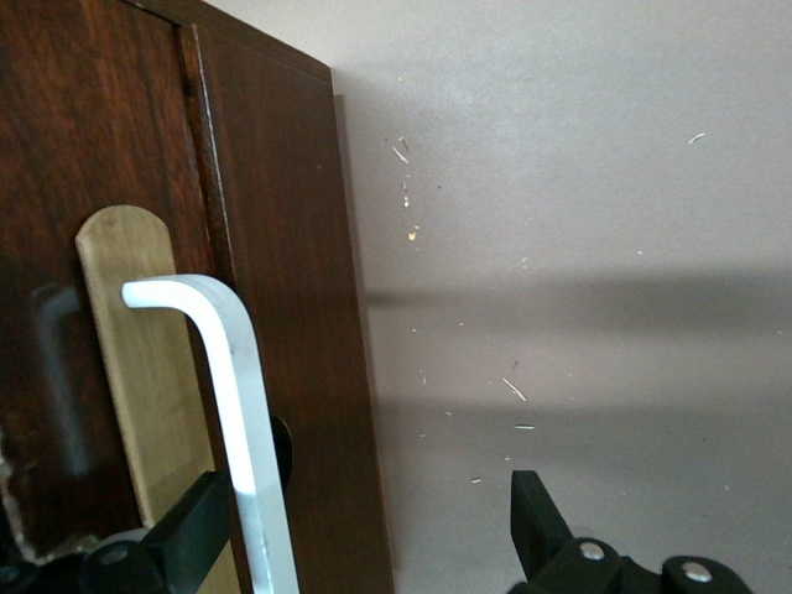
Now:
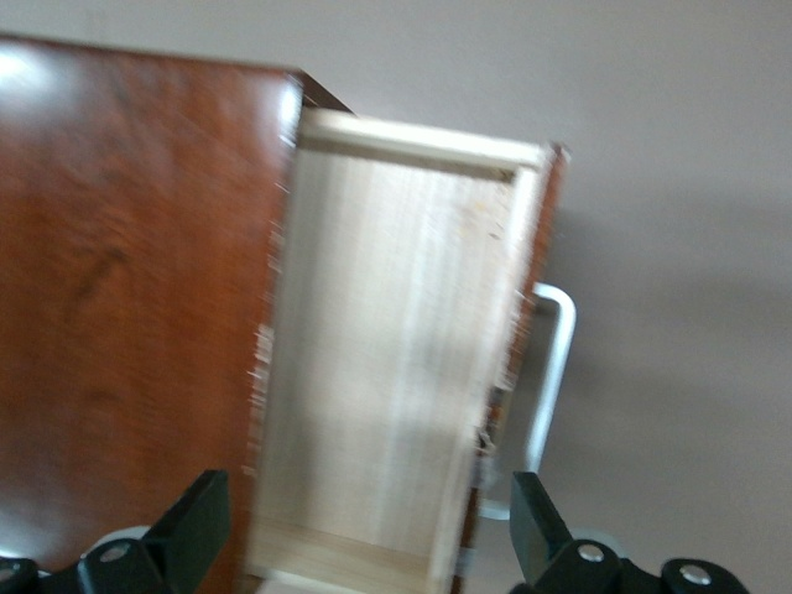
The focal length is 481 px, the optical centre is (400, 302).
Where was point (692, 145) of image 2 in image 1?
out of view
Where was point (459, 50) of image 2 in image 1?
out of view
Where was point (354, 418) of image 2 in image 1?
out of view
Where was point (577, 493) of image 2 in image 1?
out of view
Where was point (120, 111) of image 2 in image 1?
out of view
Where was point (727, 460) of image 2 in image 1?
out of view
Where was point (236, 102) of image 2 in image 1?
out of view
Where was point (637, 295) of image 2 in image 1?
out of view
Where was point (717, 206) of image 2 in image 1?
out of view
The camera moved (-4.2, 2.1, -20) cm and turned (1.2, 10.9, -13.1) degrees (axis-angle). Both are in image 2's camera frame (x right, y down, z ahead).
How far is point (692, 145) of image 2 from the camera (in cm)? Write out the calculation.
In image 1: out of view, so can't triangulate
Depth by eye ~ 40.8 cm
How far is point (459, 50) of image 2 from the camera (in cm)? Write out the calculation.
In image 1: out of view, so can't triangulate
Depth by eye ~ 43.2 cm
